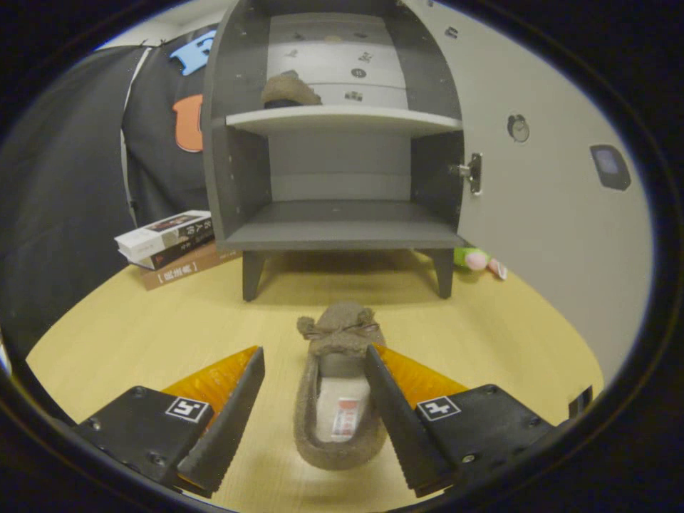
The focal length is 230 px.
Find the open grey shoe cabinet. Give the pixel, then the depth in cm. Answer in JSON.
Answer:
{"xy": [338, 142], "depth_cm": 44.4}

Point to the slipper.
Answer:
[338,399]

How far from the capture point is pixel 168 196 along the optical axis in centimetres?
71.2

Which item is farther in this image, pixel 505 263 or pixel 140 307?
pixel 140 307

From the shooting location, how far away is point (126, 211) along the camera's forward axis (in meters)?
0.677

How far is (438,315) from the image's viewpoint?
13.06 inches

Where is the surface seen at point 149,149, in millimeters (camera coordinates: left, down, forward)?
(760, -530, 609)

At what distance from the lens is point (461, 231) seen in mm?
293

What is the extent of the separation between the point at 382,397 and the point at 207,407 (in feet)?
0.272

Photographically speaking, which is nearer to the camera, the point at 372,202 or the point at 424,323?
the point at 424,323

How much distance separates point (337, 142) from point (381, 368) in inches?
18.89

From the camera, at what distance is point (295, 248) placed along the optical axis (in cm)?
28.5

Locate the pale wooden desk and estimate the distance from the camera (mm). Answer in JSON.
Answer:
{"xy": [132, 335], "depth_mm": 220}

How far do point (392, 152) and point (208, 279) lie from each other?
48.9 cm

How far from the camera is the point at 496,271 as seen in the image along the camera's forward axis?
1.550 ft

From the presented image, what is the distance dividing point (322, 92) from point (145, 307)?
25.51 inches

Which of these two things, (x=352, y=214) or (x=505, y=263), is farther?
(x=352, y=214)

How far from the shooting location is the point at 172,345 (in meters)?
0.225

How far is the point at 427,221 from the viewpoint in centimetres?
36.2

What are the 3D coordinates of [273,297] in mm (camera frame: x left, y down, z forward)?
(107, 75, 355)
